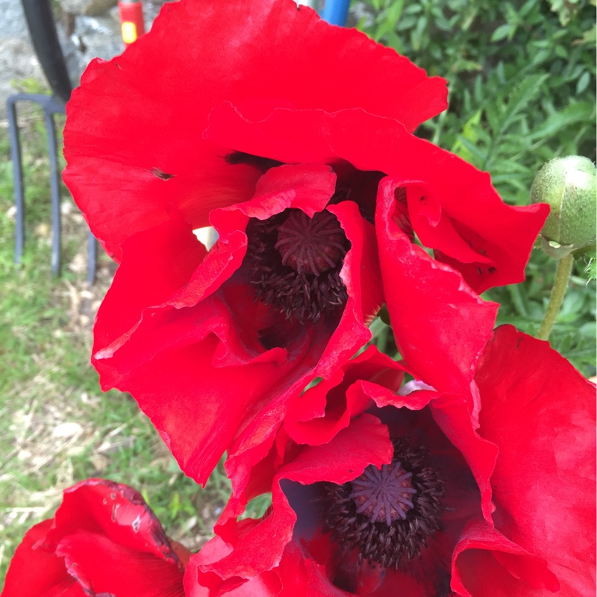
Compute the real length of the large red petal at [414, 171]. Use inches. No need to be exact. Number only.
=> 4
Measured side to side, is the ring of black stamens at [399, 528] larger than 1 inch?
=> Yes.
Which is farther away in this picture, the ring of black stamens at [399, 528] or the large red petal at [414, 171]?
=> ring of black stamens
